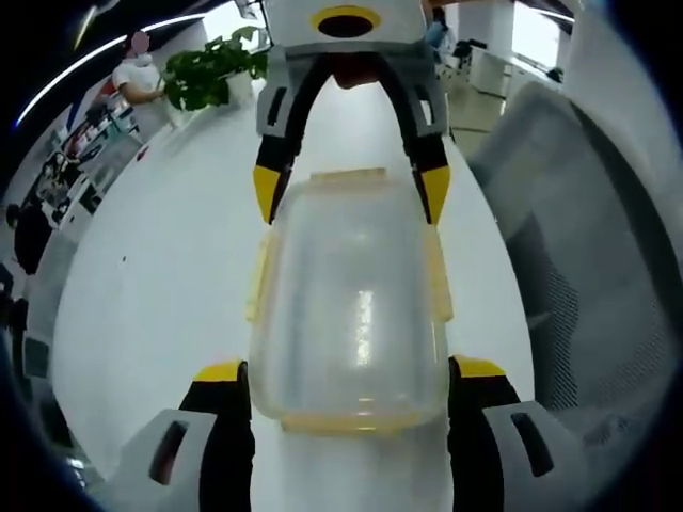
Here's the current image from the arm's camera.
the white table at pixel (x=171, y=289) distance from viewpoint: 22.5 cm
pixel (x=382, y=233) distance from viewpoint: 20.4 cm
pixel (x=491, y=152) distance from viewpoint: 24.7 cm
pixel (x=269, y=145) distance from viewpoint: 14.0 cm
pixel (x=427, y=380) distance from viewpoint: 13.6 cm
